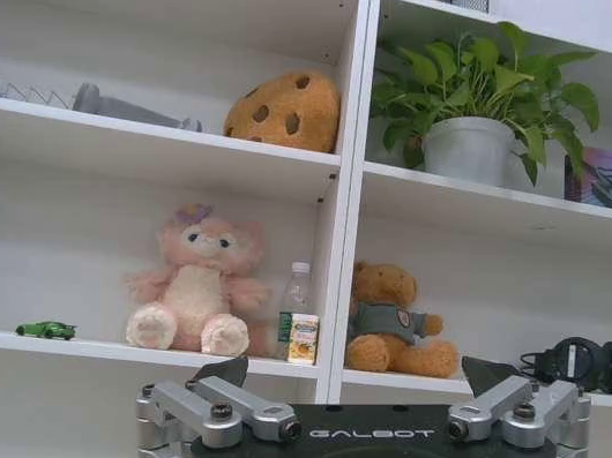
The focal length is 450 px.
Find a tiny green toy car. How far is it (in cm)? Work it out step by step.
Location: (46, 330)
Edge pixels: (18, 326), (75, 332)
Span in pixels = √((75 - 18)² + (332 - 326)²) = 57 px
True span ≈ 8.0 cm
Depth = focal length · true span / span in pixels = 450 · 8.0 / 57 = 63.2 cm
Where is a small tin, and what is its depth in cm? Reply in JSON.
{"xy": [304, 339], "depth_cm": 72.3}
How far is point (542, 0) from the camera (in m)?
1.216
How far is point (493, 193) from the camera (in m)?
0.798
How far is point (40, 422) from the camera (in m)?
0.812
